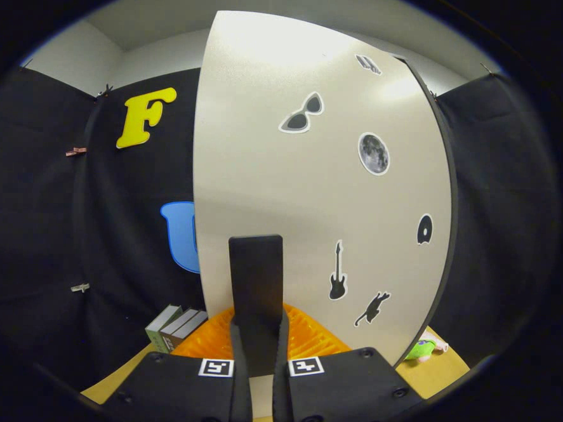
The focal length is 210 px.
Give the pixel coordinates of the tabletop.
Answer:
[438,370]

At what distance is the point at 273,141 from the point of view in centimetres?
14.1

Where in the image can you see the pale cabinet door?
[320,188]

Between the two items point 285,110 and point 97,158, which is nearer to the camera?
point 285,110

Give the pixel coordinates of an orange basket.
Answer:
(307,338)

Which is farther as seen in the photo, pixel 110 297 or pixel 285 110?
pixel 110 297

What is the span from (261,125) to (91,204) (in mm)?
922

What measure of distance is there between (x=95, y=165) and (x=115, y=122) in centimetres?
24.4

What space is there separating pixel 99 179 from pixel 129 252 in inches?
15.28

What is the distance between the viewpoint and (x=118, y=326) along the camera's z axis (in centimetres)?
60.1

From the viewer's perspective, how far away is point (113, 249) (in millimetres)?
621

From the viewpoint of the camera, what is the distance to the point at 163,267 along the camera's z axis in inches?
25.45

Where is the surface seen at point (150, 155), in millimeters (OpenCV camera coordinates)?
(-491, -250, 650)

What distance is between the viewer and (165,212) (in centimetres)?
64.5

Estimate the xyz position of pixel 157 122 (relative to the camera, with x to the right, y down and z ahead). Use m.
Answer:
(-0.482, -0.417, 0.654)

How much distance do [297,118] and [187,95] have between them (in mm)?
803

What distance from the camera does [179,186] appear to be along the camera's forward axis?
2.167 ft

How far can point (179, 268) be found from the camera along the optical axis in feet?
2.142

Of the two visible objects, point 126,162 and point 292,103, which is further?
point 126,162

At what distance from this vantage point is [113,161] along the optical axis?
63.0 cm
